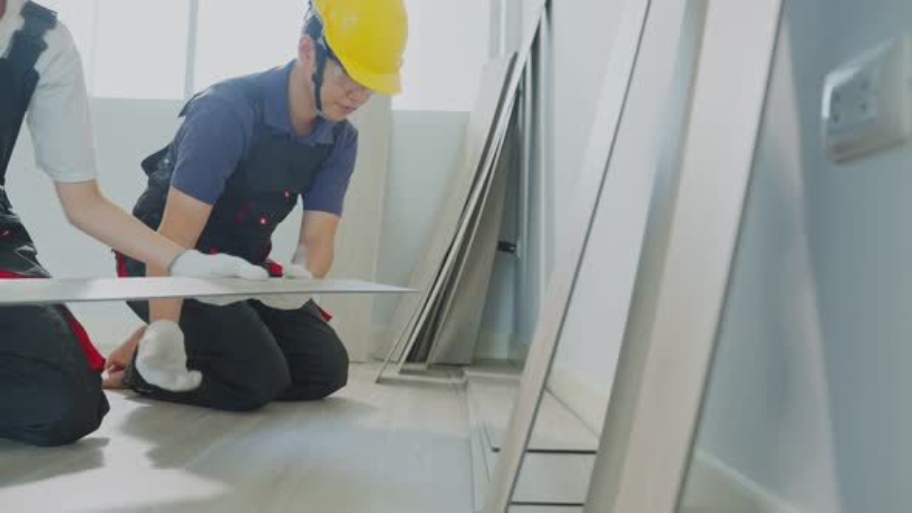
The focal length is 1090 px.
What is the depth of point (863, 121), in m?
1.298
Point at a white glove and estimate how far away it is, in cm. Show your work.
Position in the image: (215, 271)
Endpoints: (172, 263), (266, 278)
Size in the image = √((266 - 172)² + (278 - 263)²) = 95 px
Physical size ≈ 18.5 cm
Distance = focal length × physical size / size in the image = 1090 × 18.5 / 95 = 212.3 cm
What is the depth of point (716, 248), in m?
1.228
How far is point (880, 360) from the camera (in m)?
1.288
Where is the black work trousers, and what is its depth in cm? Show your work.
Position in the image: (254, 356)
Endpoints: (129, 370), (347, 357)
Size in the image = √((347 - 129)² + (370 - 357)²) = 218 px
Physical size ≈ 50.9 cm
Distance = focal length × physical size / size in the image = 1090 × 50.9 / 218 = 254.5 cm
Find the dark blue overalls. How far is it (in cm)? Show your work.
Position in the image: (248, 328)
Endpoints: (235, 81), (254, 405)
Size in the image = √((254 - 235)² + (405 - 81)²) = 325 px
Physical size ≈ 76.5 cm
Distance = focal length × physical size / size in the image = 1090 × 76.5 / 325 = 256.6 cm
